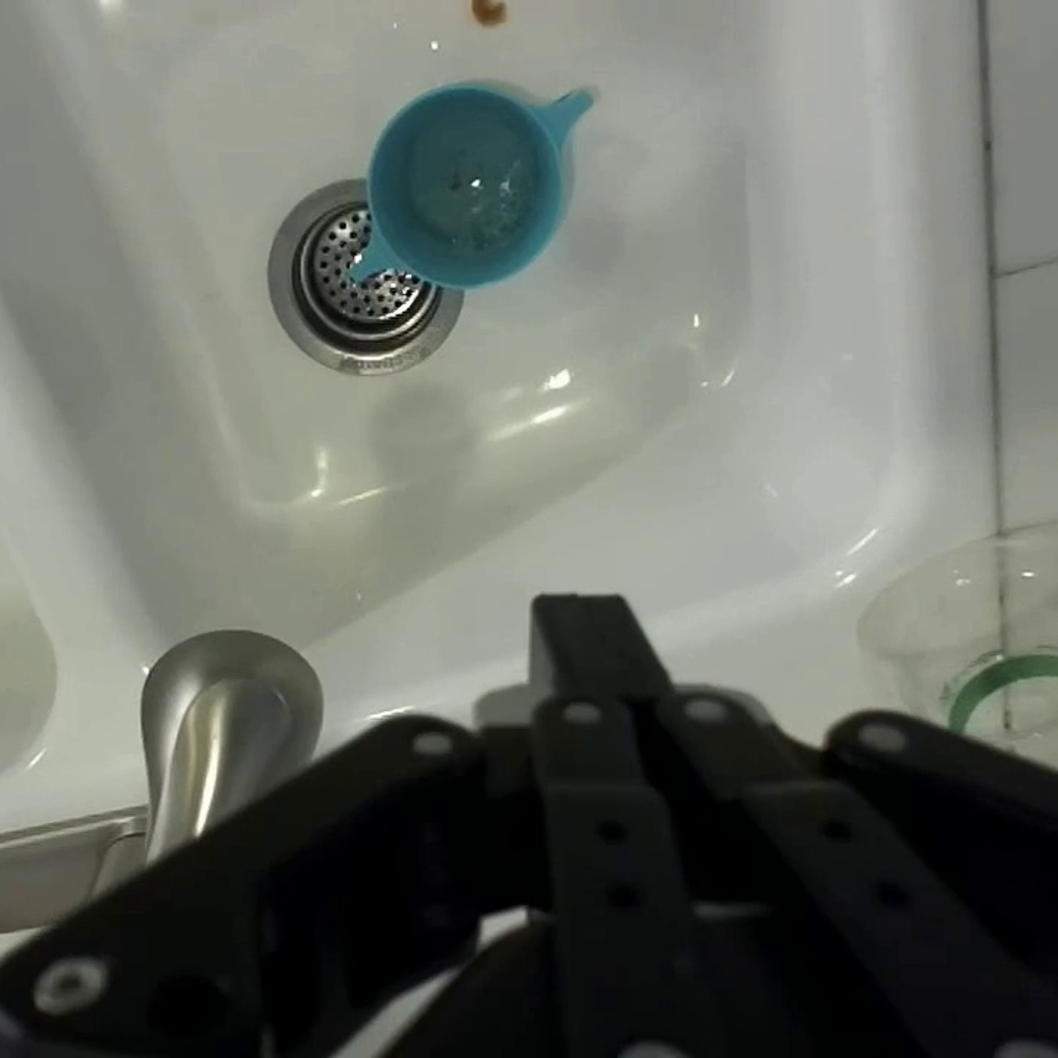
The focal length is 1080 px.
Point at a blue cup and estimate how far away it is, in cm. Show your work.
Pixel: (470, 149)
Edges: (448, 287), (490, 88)
Span in the image = sqrt((490 - 448)^2 + (287 - 88)^2) = 203 px
Real span: about 9.7 cm
Depth = focal length * real span / span in the image = 1080 * 9.7 / 203 = 51.6 cm
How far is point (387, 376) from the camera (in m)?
0.641
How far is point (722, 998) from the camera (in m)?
0.079
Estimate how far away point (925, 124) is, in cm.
37.9
